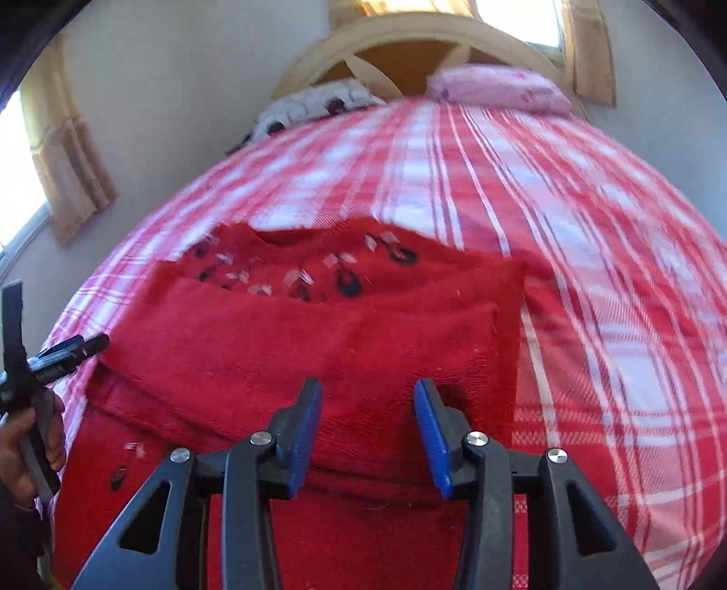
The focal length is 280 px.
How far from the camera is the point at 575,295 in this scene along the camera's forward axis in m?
0.17

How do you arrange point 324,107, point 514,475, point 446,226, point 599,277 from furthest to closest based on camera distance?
point 324,107, point 446,226, point 599,277, point 514,475

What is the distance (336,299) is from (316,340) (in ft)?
0.15

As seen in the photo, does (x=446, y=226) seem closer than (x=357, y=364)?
No

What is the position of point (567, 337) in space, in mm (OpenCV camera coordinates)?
(134, 17, 150)

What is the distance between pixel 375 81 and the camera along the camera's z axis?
1.11 metres

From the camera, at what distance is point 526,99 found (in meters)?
0.68

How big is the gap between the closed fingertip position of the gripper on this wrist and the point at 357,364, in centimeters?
2.2

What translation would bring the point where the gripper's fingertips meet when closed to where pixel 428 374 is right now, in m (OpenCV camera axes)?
(0.030, -0.005, 0.004)

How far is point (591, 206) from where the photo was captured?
24.2 cm

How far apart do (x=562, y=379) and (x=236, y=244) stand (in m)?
0.31

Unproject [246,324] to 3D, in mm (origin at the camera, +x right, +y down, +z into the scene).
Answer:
(-90, 10, 199)

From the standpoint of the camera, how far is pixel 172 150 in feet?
4.09

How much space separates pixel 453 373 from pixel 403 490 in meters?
0.06

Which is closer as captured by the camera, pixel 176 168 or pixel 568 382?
pixel 568 382

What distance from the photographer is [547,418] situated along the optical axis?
0.12m

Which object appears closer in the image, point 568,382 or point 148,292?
point 568,382

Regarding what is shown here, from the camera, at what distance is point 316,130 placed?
770mm

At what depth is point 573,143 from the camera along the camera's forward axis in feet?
1.41

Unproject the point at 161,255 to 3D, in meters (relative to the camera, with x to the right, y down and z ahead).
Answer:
(-0.337, -0.094, 0.365)

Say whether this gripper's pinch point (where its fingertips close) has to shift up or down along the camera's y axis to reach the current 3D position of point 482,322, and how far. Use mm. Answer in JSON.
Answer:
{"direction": "up", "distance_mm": 30}

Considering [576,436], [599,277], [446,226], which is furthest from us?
[446,226]

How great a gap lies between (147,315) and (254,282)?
5.24 inches

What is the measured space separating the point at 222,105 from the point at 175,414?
6.316 feet

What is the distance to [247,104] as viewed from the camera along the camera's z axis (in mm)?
1256

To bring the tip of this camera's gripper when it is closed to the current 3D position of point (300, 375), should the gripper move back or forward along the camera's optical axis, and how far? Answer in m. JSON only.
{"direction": "forward", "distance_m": 0.026}

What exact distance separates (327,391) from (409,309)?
0.250ft
